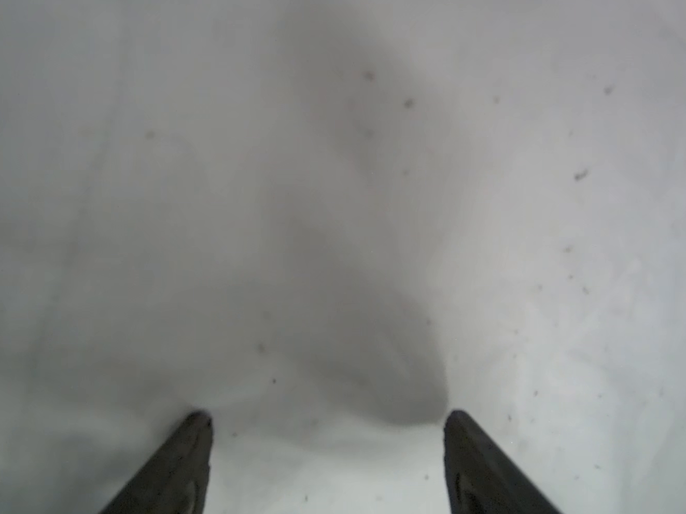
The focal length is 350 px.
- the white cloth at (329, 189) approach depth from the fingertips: 2.4 cm
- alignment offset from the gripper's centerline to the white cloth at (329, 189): 0.4 cm right, 5.8 cm up
